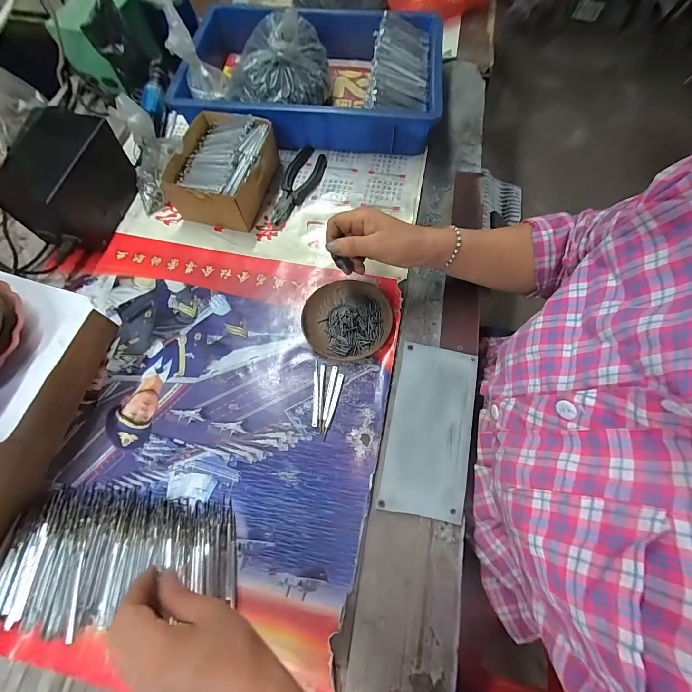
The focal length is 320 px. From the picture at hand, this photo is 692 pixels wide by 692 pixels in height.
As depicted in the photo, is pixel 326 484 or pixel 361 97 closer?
pixel 326 484

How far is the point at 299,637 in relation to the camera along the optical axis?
32.1 centimetres

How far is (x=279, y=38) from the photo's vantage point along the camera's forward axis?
1.625ft

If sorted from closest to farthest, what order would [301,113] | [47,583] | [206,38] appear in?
[47,583], [301,113], [206,38]

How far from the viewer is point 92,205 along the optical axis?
46.4 cm

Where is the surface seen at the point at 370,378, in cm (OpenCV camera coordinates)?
(3.2, 4.1, 41.5)

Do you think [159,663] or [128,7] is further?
[128,7]

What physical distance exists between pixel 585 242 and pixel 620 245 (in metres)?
0.109

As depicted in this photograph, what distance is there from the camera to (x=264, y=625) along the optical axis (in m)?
0.324

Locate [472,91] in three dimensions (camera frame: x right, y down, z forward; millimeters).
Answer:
(243, -491, 620)

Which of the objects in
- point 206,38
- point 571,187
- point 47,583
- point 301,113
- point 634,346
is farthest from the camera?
point 571,187

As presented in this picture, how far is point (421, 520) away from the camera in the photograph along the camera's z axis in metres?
0.355

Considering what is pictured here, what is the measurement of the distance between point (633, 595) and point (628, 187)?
6.581ft

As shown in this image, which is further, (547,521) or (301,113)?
(301,113)

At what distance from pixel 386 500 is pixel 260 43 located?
699 millimetres

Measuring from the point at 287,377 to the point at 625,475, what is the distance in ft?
1.098

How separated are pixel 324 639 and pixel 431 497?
17.2 centimetres

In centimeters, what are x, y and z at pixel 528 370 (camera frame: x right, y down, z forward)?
(17.1, 2.2, 30.2)

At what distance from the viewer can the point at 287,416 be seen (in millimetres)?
401

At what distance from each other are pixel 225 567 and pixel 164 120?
0.706m

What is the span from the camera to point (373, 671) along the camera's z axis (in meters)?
0.309

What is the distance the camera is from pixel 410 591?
335mm

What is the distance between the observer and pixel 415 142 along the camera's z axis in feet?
1.748
